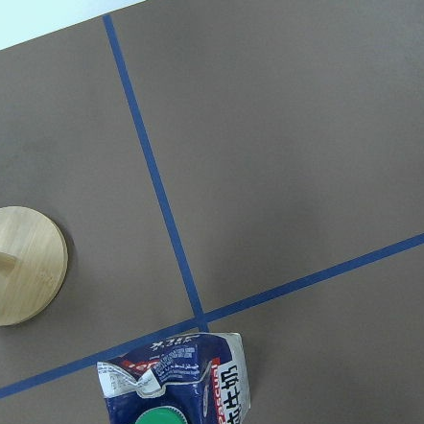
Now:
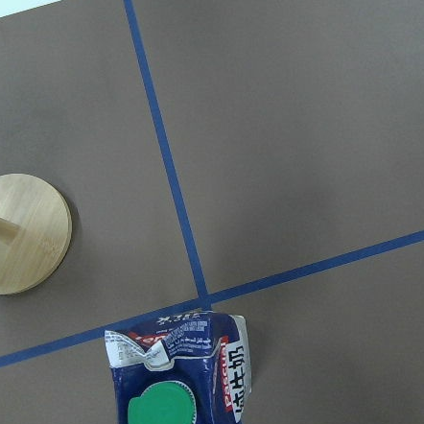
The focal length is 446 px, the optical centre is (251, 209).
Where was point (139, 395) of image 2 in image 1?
[133, 423]
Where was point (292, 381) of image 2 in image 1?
[290, 394]
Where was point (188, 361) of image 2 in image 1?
[178, 386]
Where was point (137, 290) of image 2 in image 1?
[134, 313]
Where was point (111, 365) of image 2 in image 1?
[105, 395]
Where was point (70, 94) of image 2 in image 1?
[60, 125]
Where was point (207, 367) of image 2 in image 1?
[197, 392]
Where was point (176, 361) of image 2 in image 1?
[168, 387]
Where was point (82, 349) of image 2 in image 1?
[84, 375]
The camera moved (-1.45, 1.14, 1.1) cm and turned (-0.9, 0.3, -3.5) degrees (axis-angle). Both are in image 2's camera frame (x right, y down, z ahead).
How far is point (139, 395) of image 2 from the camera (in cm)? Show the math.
In image 1: (133, 423)
Lens distortion: small
Corrected for the turn = (133, 423) rotated by (0.9, -0.3, 3.5) degrees = (119, 407)
Parallax in x = 119 - 139 = -20 px
Pixels from centre = 119 - 251 = -132 px
Depth = (focal length · move right - pixels from centre · move ahead) / parallax = (446 · (-1.45) - (-132) · 1.1) / (-20) = (-646.7 - (-145.2)) / (-20) = -501.5 / (-20) = 25.1 cm
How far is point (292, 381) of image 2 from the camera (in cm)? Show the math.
In image 1: (290, 394)
Lens distortion: small
Corrected for the turn = (290, 394) rotated by (0.9, -0.3, 3.5) degrees = (276, 388)
Parallax in x = 276 - 292 = -16 px
Pixels from centre = 276 - 251 = 25 px
Depth = (focal length · move right - pixels from centre · move ahead) / parallax = (446 · (-1.45) - 25 · 1.1) / (-16) = (-646.7 - 27.5) / (-16) = -674.2 / (-16) = 42.1 cm
